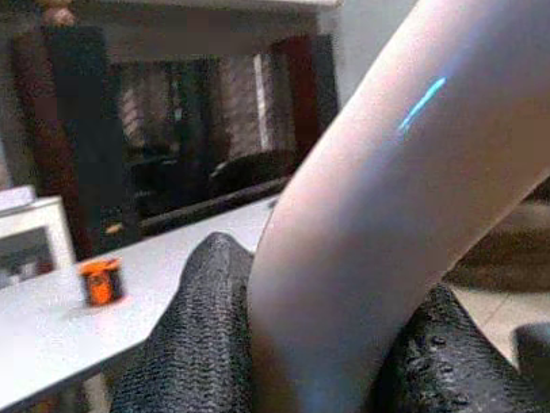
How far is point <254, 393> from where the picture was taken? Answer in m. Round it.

about 0.07 meters

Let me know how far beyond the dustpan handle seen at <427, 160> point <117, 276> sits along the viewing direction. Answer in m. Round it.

about 0.94 meters

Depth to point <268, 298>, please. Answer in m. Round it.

about 0.07 meters

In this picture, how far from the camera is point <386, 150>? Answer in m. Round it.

about 0.06 meters

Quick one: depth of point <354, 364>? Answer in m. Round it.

about 0.07 meters

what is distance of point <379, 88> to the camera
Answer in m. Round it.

about 0.06 meters

